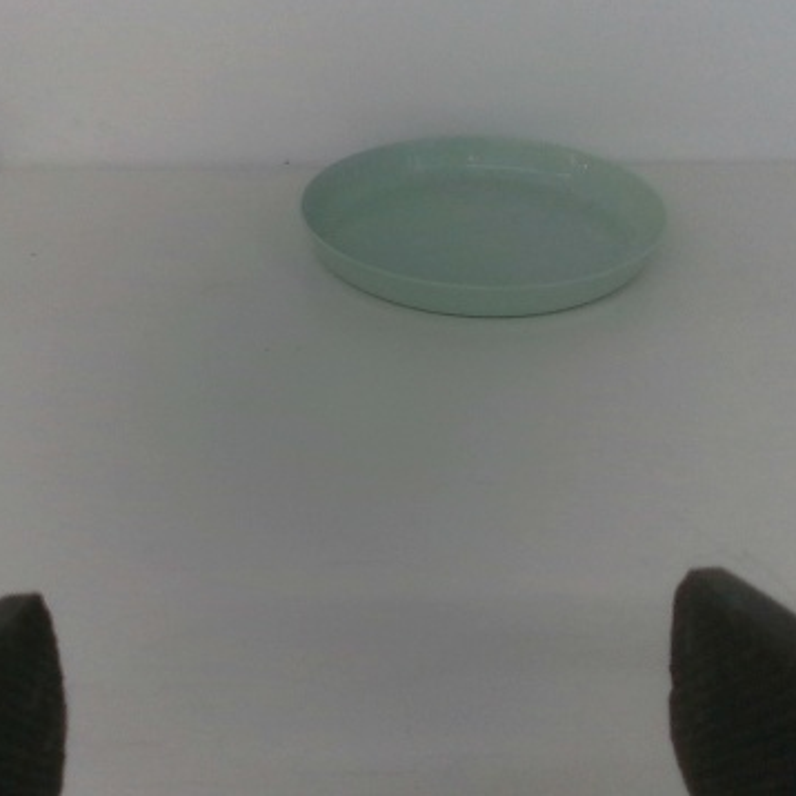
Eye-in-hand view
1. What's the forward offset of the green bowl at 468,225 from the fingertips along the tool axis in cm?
44.3
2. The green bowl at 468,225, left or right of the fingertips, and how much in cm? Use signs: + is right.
6.6
